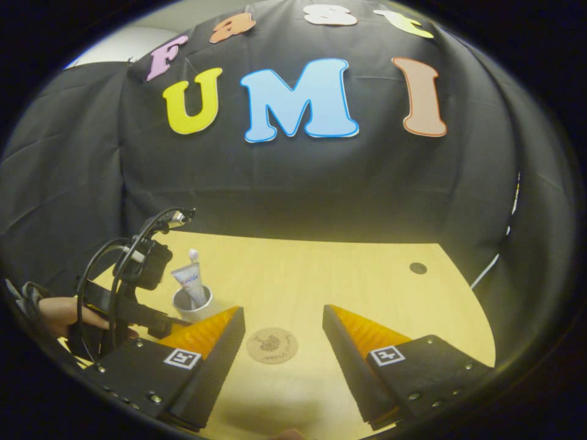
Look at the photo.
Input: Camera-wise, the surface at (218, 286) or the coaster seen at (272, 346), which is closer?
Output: The coaster seen at (272, 346) is nearer the lens.
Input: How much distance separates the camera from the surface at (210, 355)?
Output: I'd estimate 2.8 inches.
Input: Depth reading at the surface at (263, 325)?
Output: Depth: 13.2 inches.
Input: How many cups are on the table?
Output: One
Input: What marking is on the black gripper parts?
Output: Each has a square black-and-white marker on it.
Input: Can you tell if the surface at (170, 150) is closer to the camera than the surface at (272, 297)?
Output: no
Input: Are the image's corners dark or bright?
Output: Dark
